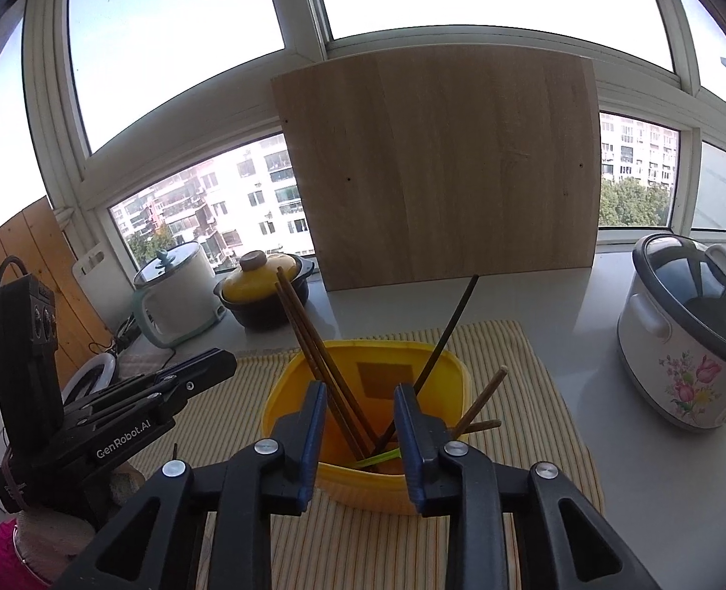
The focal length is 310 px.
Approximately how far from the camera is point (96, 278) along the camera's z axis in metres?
0.597

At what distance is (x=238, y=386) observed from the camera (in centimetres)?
42.2

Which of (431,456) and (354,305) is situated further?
(354,305)

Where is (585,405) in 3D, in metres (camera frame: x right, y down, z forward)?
(0.272, 0.131, 0.284)

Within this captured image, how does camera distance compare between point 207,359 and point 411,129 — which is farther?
point 411,129

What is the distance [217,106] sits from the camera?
0.443m

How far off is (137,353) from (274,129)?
1.837ft

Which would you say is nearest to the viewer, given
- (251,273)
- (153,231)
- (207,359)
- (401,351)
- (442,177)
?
(207,359)

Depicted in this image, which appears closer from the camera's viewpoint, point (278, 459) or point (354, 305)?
point (278, 459)

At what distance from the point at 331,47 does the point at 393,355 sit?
0.520 meters

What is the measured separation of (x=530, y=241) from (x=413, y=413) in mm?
515

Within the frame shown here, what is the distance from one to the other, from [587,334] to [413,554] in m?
0.382

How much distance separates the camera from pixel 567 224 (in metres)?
0.467

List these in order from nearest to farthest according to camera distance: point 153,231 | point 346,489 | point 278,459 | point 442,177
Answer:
point 278,459 < point 346,489 < point 442,177 < point 153,231

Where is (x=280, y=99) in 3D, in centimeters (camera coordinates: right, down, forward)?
(-13.2, -31.9, 41.4)

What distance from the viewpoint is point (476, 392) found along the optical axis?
0.341 meters

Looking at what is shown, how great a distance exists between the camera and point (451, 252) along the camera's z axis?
53.0 centimetres

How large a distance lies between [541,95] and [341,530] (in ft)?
2.127

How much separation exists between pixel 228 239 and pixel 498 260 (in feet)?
1.952

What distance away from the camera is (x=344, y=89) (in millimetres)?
400

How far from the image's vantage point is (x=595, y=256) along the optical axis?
0.526m

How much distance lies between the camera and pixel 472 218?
1.614 feet

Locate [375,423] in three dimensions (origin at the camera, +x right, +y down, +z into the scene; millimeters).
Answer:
(13, 131, 297)
